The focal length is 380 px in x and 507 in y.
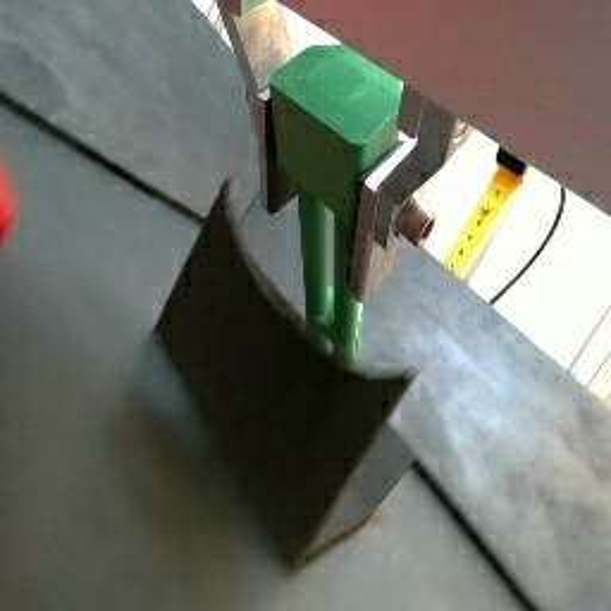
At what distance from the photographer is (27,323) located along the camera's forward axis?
0.142 m

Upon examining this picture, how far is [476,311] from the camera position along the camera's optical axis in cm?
43.8

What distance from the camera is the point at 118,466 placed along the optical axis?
124mm

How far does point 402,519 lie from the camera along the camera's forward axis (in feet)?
0.809

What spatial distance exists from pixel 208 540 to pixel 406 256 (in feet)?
1.356

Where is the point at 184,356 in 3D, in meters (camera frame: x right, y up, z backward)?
(-0.057, -0.019, -0.189)

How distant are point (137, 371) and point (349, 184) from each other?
0.114 meters

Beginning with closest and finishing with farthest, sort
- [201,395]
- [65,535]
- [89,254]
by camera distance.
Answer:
1. [65,535]
2. [201,395]
3. [89,254]

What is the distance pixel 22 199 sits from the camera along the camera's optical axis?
0.207 m

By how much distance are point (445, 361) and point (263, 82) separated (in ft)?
1.081

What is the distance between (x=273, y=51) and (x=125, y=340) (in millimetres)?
119

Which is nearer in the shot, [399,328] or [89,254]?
[89,254]

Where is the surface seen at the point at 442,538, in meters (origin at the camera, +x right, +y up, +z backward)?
(0.105, -0.126, -0.270)

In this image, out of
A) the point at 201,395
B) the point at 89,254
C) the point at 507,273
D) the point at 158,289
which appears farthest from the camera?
the point at 507,273

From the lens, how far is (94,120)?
1.122 feet

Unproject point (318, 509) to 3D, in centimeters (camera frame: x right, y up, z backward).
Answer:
(0.8, -5.7, -14.0)

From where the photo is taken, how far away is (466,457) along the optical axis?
339 mm

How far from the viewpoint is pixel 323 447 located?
14.2 centimetres

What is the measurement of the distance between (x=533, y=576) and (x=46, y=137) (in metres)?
0.472

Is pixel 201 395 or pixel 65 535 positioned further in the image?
pixel 201 395

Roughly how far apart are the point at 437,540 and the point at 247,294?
0.652 ft

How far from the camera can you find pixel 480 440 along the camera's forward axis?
34.8 centimetres
